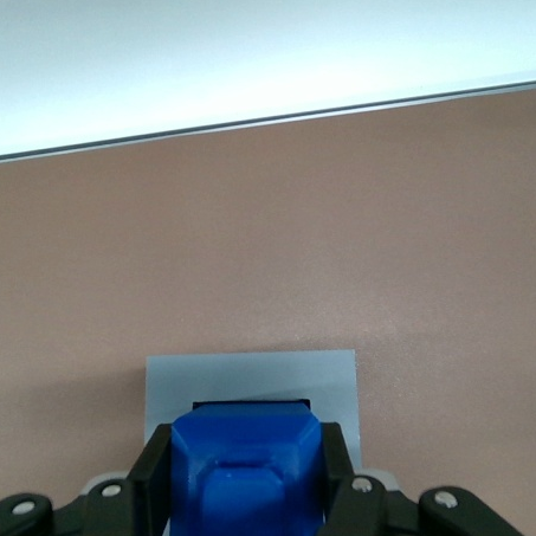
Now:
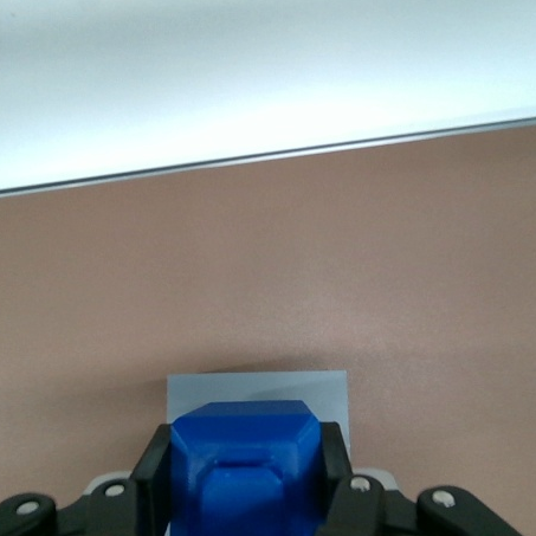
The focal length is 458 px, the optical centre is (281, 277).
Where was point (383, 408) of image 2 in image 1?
[394, 398]
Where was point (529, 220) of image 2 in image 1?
out of view
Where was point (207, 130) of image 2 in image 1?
[197, 95]
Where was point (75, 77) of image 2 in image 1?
[52, 39]
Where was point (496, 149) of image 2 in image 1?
[515, 113]
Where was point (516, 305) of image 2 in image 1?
out of view
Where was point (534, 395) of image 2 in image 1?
out of view
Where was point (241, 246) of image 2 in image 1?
[235, 219]
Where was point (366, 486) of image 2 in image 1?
on the gripper
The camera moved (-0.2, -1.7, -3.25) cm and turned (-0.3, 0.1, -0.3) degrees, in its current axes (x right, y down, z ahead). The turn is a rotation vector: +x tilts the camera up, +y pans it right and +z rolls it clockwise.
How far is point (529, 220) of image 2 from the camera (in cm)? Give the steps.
Match in image 1: out of view, so can't triangulate
Estimated depth ~ 33.8 cm
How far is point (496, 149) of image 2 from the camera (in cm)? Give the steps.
Match in image 1: (515, 113)
Lens distortion: small
Corrected for the turn = (515, 113) rotated by (0.3, -0.1, 0.3) degrees = (515, 112)
Parallax in y = 112 - 149 = -37 px
Pixels from centre = 112 - 277 = -165 px
Depth = (focal length * move down - pixels from centre * move ahead) / parallax = (458 * (-1.7) - (-165) * (-3.25)) / (-37) = (-778.6 - 536.25) / (-37) = -1314.85 / (-37) = 35.5 cm
